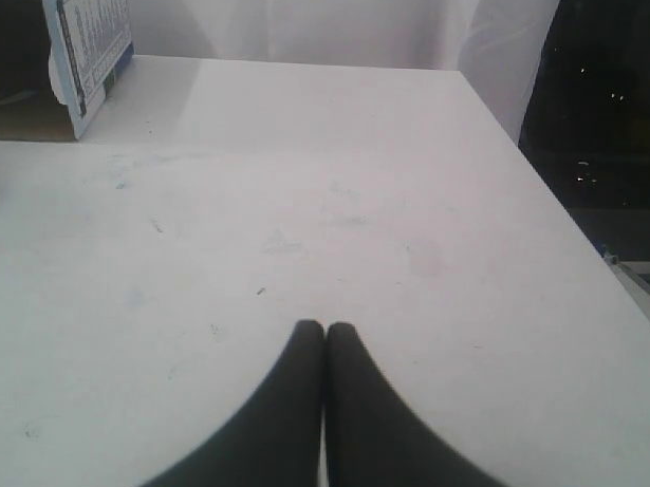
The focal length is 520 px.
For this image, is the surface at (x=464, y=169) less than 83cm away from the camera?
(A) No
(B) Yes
B
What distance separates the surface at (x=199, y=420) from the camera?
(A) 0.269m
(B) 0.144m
A
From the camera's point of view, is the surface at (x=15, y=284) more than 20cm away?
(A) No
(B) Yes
B
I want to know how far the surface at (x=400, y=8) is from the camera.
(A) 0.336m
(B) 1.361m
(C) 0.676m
C
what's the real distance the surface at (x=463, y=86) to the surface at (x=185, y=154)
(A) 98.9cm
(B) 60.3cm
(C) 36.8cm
C
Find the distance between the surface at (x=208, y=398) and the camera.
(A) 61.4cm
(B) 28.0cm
B
